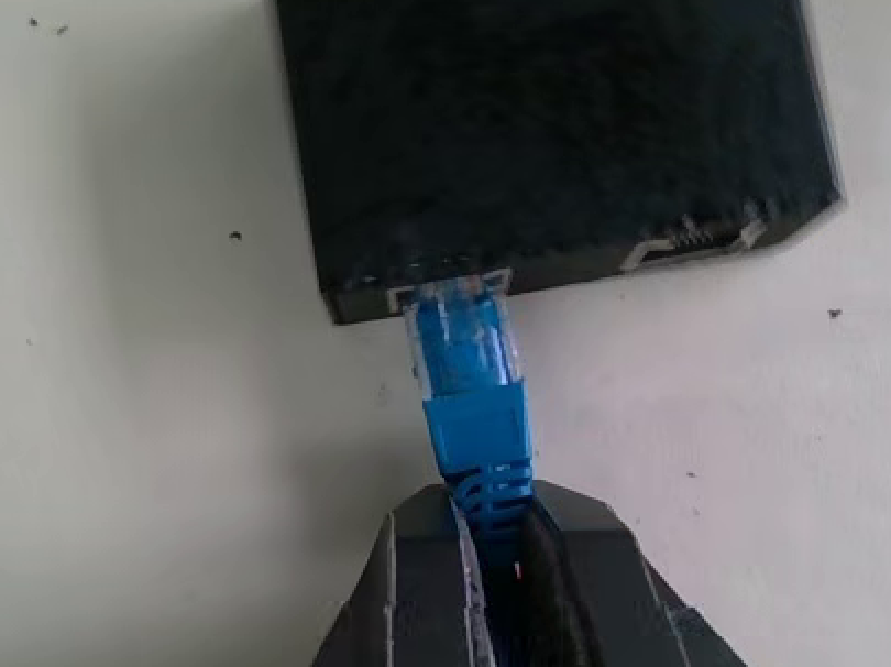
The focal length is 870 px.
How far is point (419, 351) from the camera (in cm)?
8.9
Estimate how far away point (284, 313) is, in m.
0.103
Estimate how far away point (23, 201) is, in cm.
10.5
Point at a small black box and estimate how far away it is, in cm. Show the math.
Pixel: (542, 106)
Endpoints: (296, 129), (809, 45)
Span in the image = √((809 − 296)² + (129 − 45)²) = 520 px
Physical span ≈ 5.1 cm
Distance from the camera = focal length × physical span / span in the image = 870 × 5.1 / 520 = 8.5 cm
